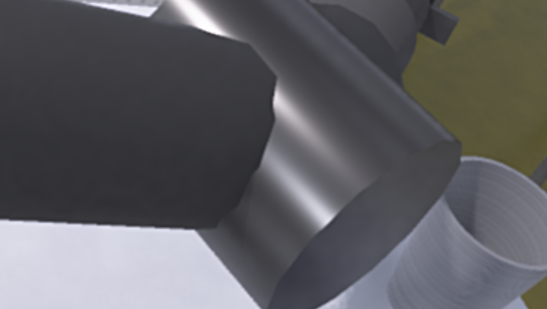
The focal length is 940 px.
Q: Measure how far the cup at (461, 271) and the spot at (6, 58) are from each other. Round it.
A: 14 inches.
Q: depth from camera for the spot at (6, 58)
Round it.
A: 11 inches.
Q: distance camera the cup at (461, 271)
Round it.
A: 22 inches.
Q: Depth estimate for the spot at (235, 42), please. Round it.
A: 14 inches.
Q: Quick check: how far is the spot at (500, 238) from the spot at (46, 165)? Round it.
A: 16 inches.
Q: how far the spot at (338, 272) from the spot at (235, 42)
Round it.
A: 4 inches.
